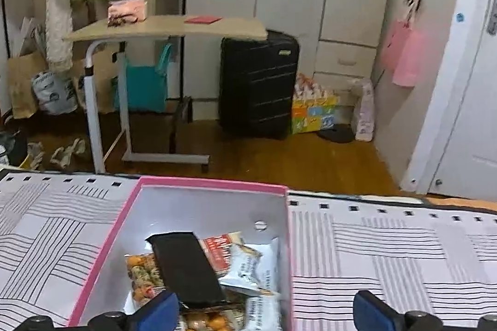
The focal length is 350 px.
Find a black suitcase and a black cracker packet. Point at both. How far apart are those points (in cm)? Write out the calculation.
Black suitcase: at (259, 70), depth ≈ 147.9 cm
Black cracker packet: at (187, 273), depth ≈ 31.7 cm
Offset in the image plane ≈ 71.5 cm
Depth offset = 147.9 - 31.7 = 116.2 cm
Total distance = sqrt(offset in the image plane^2 + depth offset^2) = sqrt(71.5^2 + 116.2^2) = 136.4 cm
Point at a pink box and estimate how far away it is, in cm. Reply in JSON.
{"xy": [200, 206], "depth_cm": 47.6}
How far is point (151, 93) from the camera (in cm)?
141.1
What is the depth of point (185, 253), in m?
0.342
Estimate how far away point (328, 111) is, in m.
1.807
